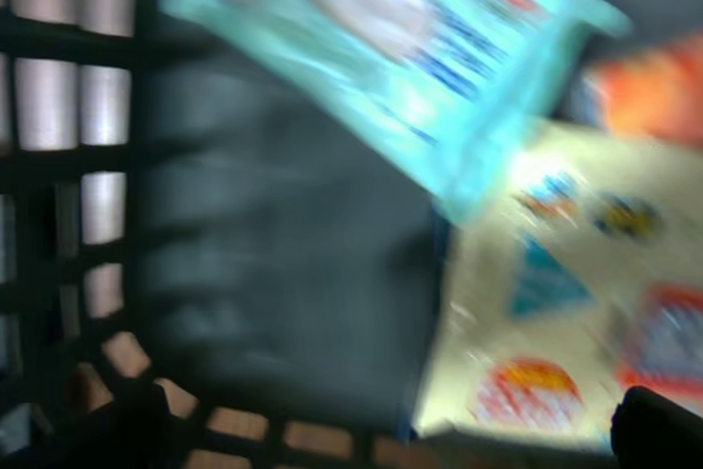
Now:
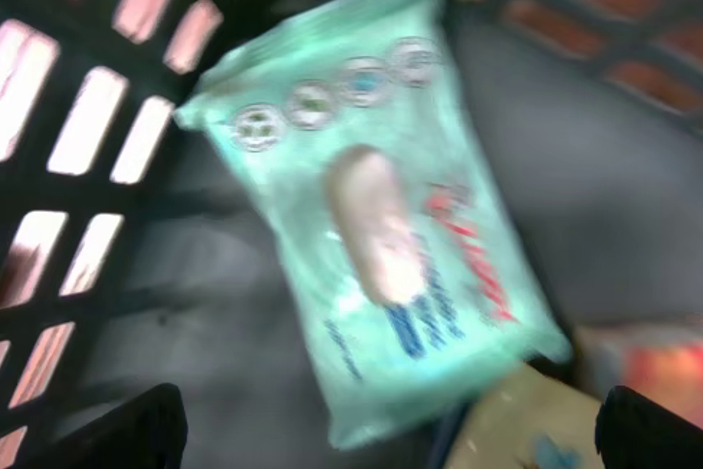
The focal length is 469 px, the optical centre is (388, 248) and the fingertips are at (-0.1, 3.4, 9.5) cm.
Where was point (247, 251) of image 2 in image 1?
[239, 82]
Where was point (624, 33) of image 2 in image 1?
out of view
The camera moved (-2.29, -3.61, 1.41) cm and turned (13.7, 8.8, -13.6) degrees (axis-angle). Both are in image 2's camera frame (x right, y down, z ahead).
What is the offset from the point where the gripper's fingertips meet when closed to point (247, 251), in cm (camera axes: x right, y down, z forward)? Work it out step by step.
Same point in image 1: (239, 82)
Lens distortion: small
Without the rotation = (239, 82) rotated by (-13.7, -8.8, 13.6) degrees = (199, 156)
Parallax in y = 156 − 251 = -95 px
Pixels from centre = 156 − 248 = -92 px
Depth = (focal length × move down − pixels from centre × move ahead) ÷ parallax = (469 × (-3.61) − (-92) × 1.41) ÷ (-95) = (-1693.09 − (-129.72)) ÷ (-95) = -1563.37 ÷ (-95) = 16.5 cm
Right of the camera = (x − centre x) × depth ÷ focal length = (247 − 388) × 16.5 ÷ 469 = -5.0 cm
Down from the camera = (y − centre y) × depth ÷ focal length = (251 − 248) × 16.5 ÷ 469 = 0.1 cm
From the fingertips = (right, down, depth) − fingertips = (-5.0, 0.1, 16.5) − (-0.1, 3.4, 9.5) = (-4.9, -3.3, 7.0) cm
Between the fingers? no
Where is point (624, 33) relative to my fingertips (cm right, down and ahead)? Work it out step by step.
Same point in image 1: out of view, so can't triangulate
Depth by eye ≈ 13.6 cm
Right of the camera = (x − centre x) × depth ÷ focal length = (624 − 388) × 13.6 ÷ 469 = 6.8 cm
Down from the camera = (y − centre y) × depth ÷ focal length = (33 − 248) × 13.6 ÷ 469 = -6.2 cm
From the fingertips = (right, down, depth) − fingertips = (6.8, -6.2, 13.6) − (-0.1, 3.4, 9.5) = (6.9, -9.6, 4.1) cm
Between the fingers? no
